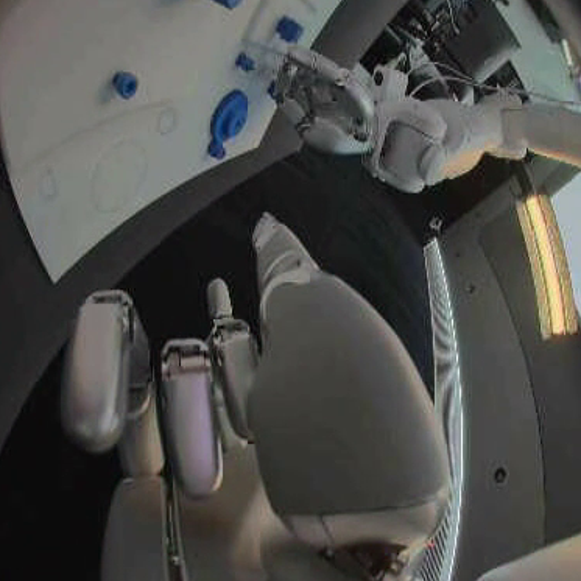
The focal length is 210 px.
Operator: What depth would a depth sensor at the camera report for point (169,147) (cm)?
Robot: 19 cm
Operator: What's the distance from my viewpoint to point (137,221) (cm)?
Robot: 23 cm
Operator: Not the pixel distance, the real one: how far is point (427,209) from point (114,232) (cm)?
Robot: 285 cm
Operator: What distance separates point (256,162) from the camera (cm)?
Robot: 48 cm
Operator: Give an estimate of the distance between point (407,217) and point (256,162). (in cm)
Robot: 239 cm
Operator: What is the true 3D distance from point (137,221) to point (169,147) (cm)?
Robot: 10 cm
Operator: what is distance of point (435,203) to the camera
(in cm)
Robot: 216 cm
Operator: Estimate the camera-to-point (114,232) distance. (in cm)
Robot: 19 cm
